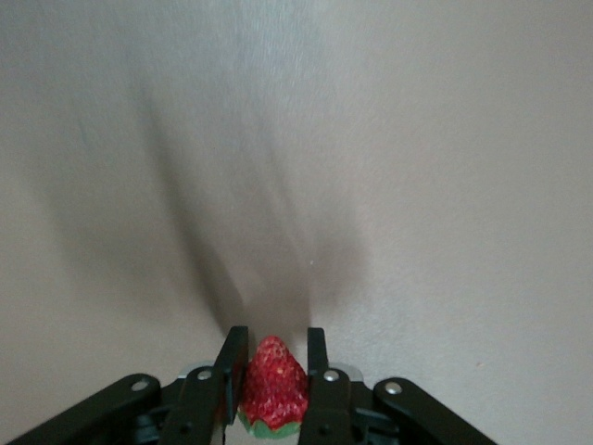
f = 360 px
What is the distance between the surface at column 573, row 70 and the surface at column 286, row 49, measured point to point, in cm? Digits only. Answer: 13.0
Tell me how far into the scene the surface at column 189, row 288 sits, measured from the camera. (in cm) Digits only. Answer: 16.7
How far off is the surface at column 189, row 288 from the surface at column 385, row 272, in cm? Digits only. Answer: 9.2
